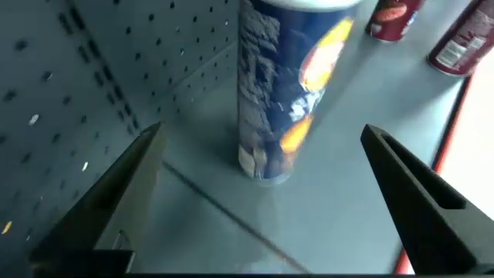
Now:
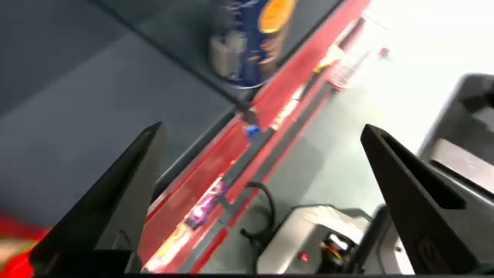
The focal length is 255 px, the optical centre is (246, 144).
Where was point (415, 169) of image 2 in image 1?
on the gripper
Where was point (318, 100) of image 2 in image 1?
hidden
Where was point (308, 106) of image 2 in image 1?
hidden
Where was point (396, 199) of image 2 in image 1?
on the gripper
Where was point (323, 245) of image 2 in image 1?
out of view
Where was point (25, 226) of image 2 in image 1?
out of view
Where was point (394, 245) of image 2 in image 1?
out of view
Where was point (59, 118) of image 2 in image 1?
out of view
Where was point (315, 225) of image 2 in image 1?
out of view
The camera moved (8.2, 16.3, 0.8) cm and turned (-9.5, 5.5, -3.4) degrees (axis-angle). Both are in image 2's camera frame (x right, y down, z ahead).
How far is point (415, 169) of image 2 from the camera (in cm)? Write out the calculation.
Match in image 1: it moves with the camera, so can't triangulate
Depth ≈ 9.7 cm
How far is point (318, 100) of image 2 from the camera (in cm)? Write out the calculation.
Match in image 1: hidden, so can't triangulate
Depth ≈ 126.5 cm
